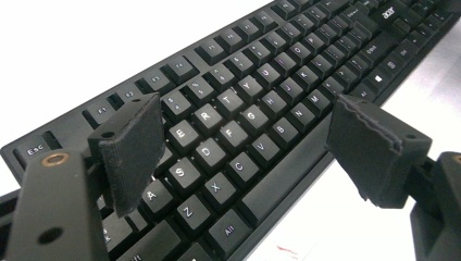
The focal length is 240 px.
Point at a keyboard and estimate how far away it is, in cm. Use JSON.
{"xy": [248, 86], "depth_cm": 16.1}
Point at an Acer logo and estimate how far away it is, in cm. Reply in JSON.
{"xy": [389, 12], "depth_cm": 23.5}
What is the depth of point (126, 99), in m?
0.142
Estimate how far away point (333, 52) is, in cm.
18.9
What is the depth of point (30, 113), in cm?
15.0
